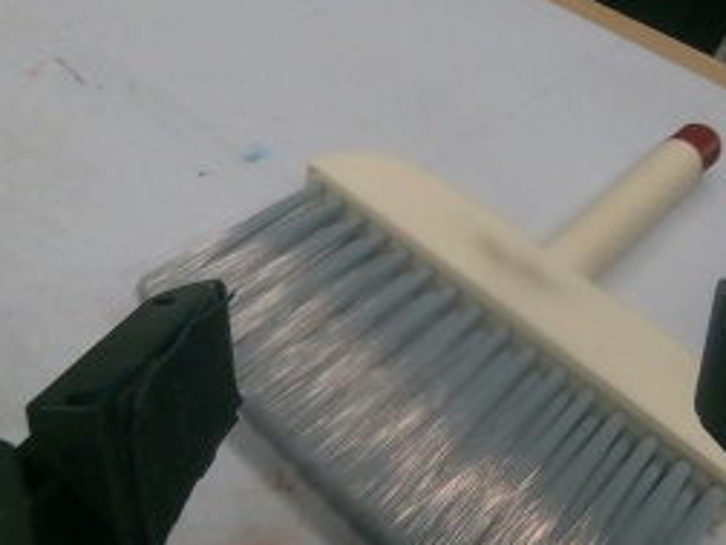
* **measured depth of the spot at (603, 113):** 0.312 metres
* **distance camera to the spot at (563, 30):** 0.379 metres
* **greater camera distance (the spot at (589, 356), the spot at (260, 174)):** The spot at (260, 174)
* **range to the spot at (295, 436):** 0.152 metres
